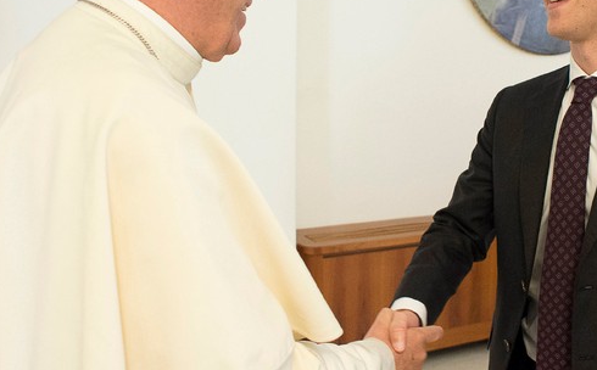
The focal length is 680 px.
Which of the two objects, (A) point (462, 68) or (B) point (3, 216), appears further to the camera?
(A) point (462, 68)

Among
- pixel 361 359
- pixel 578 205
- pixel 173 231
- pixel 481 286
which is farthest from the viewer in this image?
pixel 481 286

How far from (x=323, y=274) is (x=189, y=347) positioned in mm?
2461

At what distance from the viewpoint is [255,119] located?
305 centimetres

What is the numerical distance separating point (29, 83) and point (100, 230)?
27 cm

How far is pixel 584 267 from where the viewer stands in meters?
1.39

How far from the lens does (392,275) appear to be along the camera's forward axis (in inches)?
140

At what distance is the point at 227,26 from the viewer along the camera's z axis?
1310 millimetres

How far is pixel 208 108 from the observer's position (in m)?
2.96

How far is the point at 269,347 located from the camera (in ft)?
3.25

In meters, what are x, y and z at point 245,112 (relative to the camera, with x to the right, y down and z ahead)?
(-0.23, -0.32, 3.03)

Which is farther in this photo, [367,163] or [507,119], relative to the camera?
[367,163]

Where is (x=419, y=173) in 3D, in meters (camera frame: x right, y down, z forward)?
(0.75, -0.07, 4.15)

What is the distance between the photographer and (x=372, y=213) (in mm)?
4043

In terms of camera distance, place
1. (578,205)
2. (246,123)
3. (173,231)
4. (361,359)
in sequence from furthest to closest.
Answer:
(246,123) > (578,205) > (361,359) > (173,231)

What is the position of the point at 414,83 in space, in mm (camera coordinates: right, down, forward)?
(702, -613, 4050)

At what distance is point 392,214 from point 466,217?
7.60ft

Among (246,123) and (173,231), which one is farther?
(246,123)

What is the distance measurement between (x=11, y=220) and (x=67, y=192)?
98 mm

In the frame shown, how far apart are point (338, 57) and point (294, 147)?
91 cm

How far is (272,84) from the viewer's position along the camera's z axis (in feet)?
10.0

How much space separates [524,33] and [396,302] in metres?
3.11

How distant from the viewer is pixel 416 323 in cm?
166
